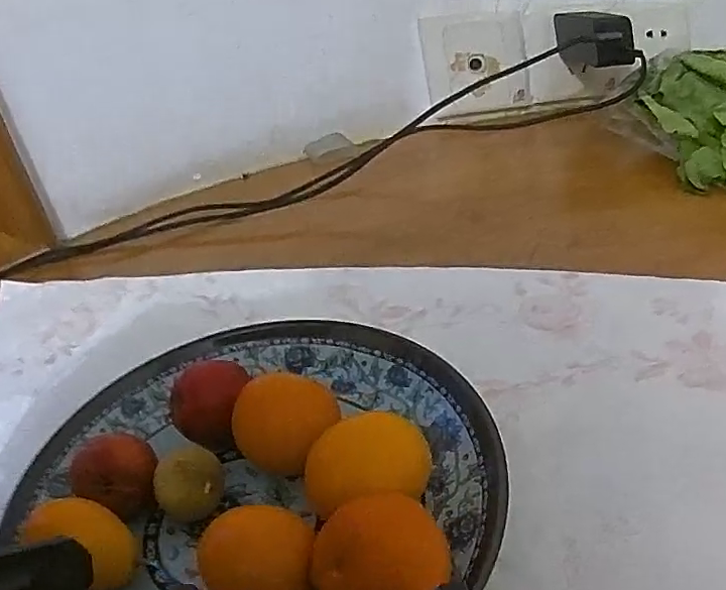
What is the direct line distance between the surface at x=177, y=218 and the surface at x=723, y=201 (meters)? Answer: 0.38 meters
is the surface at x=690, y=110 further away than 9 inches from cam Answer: yes
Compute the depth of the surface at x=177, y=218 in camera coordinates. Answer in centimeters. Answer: 46 centimeters
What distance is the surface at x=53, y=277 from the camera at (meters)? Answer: 0.43 meters
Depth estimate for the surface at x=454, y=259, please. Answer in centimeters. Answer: 33 centimeters
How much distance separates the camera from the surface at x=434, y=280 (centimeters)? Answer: 31 centimeters
